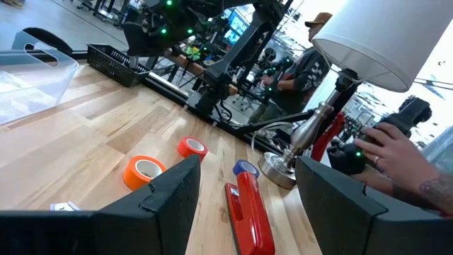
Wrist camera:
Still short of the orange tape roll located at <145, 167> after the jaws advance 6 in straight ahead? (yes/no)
yes
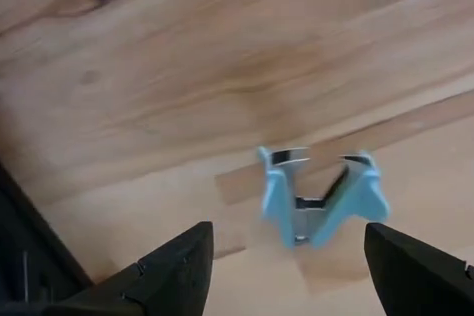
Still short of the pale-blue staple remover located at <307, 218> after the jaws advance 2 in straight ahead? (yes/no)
no
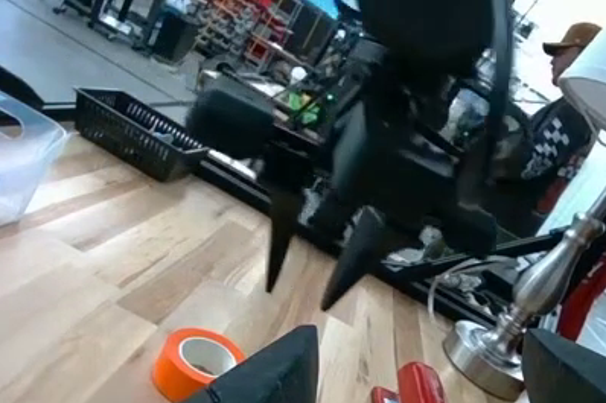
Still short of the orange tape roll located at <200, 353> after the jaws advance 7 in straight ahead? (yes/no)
yes
